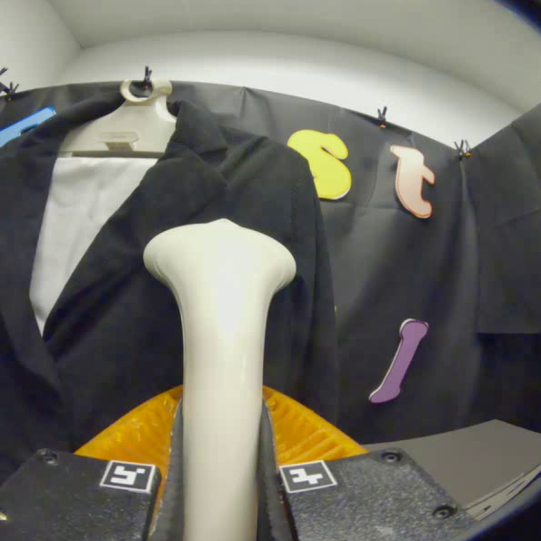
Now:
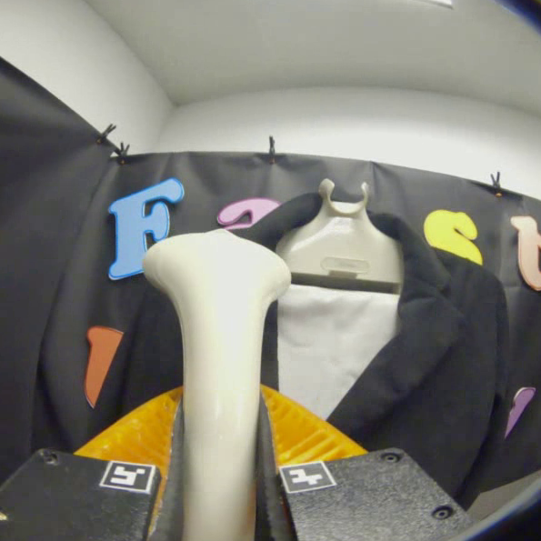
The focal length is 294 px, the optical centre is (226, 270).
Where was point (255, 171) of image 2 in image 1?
hidden
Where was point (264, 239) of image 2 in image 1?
[39, 130]
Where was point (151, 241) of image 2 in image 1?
hidden
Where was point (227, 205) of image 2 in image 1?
hidden
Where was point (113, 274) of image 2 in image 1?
out of view
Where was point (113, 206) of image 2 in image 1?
out of view
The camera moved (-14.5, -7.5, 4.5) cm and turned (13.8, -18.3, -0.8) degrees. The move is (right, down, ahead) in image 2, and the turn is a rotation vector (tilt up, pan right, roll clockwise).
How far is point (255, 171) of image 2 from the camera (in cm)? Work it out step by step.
In image 1: hidden, so can't triangulate
Estimated depth ≈ 88.8 cm
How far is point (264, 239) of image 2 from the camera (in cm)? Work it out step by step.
In image 1: (39, 130)
Lens distortion: too large to triangulate
Estimated depth ≈ 26.8 cm
